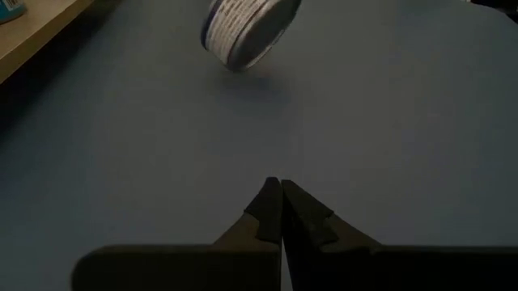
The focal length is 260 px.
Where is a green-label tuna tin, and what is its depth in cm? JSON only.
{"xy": [245, 24], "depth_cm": 18.3}
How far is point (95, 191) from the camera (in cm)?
15.9
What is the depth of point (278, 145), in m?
0.185
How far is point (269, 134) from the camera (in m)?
0.193
